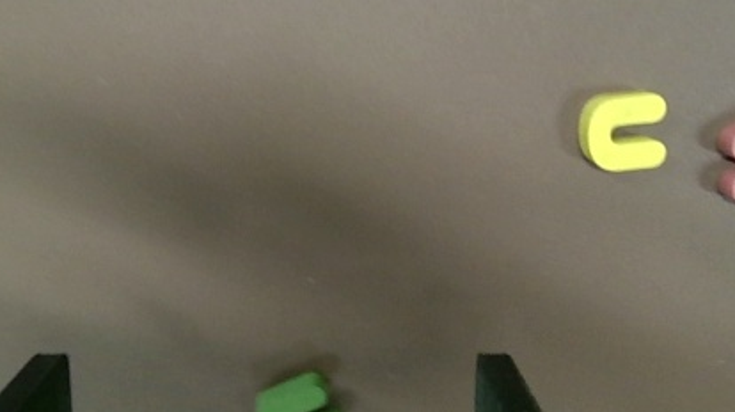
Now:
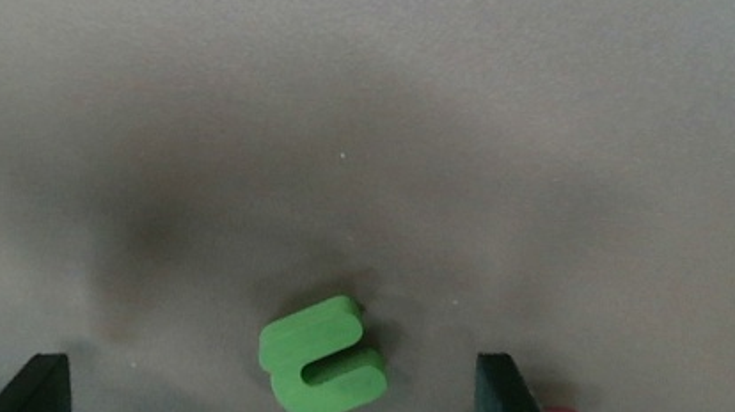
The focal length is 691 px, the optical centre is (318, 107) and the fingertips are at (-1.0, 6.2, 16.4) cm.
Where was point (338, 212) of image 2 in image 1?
[310, 316]
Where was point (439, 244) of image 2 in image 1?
[379, 338]
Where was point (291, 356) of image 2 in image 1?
out of view
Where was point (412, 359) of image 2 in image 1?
out of view
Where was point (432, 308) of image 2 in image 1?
[375, 381]
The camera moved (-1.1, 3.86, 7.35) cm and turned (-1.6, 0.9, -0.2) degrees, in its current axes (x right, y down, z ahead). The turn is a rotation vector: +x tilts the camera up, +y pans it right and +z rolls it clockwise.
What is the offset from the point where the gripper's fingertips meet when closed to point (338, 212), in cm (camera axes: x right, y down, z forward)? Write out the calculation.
In image 1: (310, 316)
Lens distortion: small
Corrected for the turn = (310, 316) rotated by (1.6, -0.9, 0.2) degrees = (299, 295)
Parallax in y = 295 - 212 = 83 px
Pixels from centre = 295 - 107 = 188 px
Depth = (focal length * move down - pixels from centre * move ahead) / parallax = (691 * 3.86 - 188 * 7.35) / 83 = (2667.26 - 1381.8) / 83 = 1285.46 / 83 = 15.5 cm
Right of the camera = (x - centre x) * depth / focal length = (338 - 318) * 15.5 / 691 = 0.4 cm
Down from the camera = (y - centre y) * depth / focal length = (212 - 107) * 15.5 / 691 = 2.4 cm
Offset = (right, down, depth) - fingertips = (0.4, 2.4, 15.5) - (-1.0, 6.2, 16.4) = (1.4, -3.8, -0.9) cm
Between the fingers? no
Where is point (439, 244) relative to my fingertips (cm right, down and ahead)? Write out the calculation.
In image 1: (379, 338)
Lens distortion: small
Corrected for the turn = (379, 338) rotated by (1.6, -0.9, 0.2) degrees = (367, 317)
Parallax in y = 317 - 244 = 73 px
Pixels from centre = 317 - 107 = 210 px
Depth = (focal length * move down - pixels from centre * move ahead) / parallax = (691 * 3.86 - 210 * 7.35) / 73 = (2667.26 - 1543.5) / 73 = 1123.76 / 73 = 15.4 cm
Right of the camera = (x - centre x) * depth / focal length = (439 - 318) * 15.4 / 691 = 2.7 cm
Down from the camera = (y - centre y) * depth / focal length = (244 - 107) * 15.4 / 691 = 3.1 cm
Offset = (right, down, depth) - fingertips = (2.7, 3.1, 15.4) - (-1.0, 6.2, 16.4) = (3.7, -3.1, -1.0) cm
Between the fingers? no
